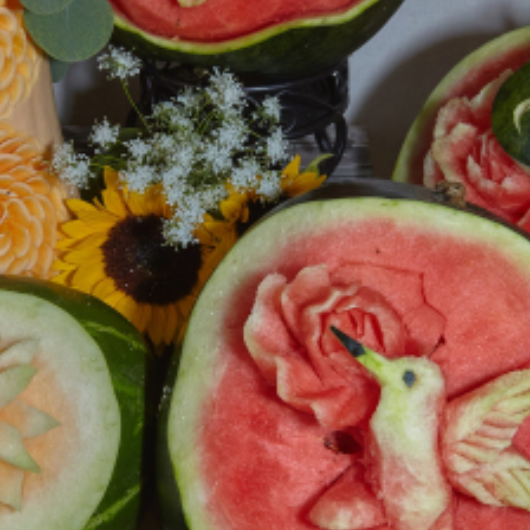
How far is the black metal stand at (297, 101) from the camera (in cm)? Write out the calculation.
Endpoints: (139, 102), (347, 105)
Actual span ≈ 20.7 cm
Span in pixels = √((347 - 139)² + (105 - 102)²) = 208 px
Focal length ≈ 1080 px
Depth = focal length × actual span / span in pixels = 1080 × 20.7 / 208 = 107.5 cm
